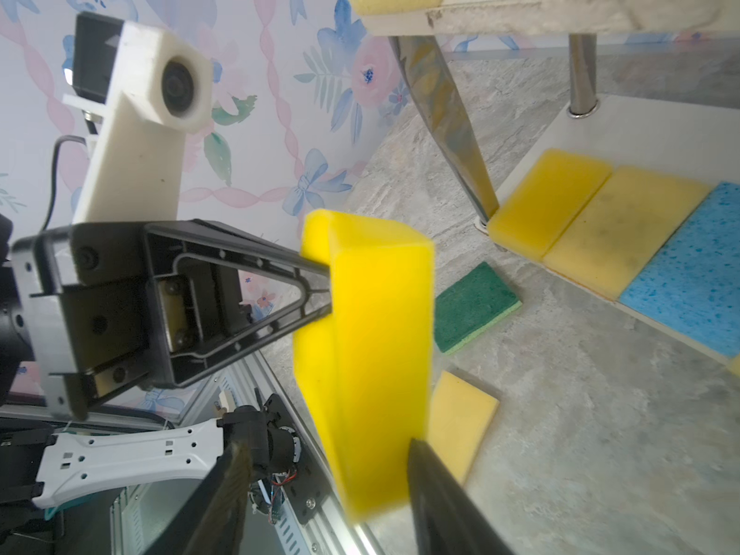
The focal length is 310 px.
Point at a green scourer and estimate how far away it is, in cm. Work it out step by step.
Location: (477, 301)
Edge pixels: (452, 285), (483, 330)
Apparent size = sqrt((483 - 452)**2 + (330 - 285)**2) = 55 px
Physical size ~ 7.1 cm
Distance = focal length * physical size / apparent size = 310 * 7.1 / 55 = 40.0 cm
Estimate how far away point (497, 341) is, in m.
0.406
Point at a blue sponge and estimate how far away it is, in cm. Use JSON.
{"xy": [685, 286], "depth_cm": 25.9}
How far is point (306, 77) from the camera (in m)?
0.596
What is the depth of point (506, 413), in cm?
37.2
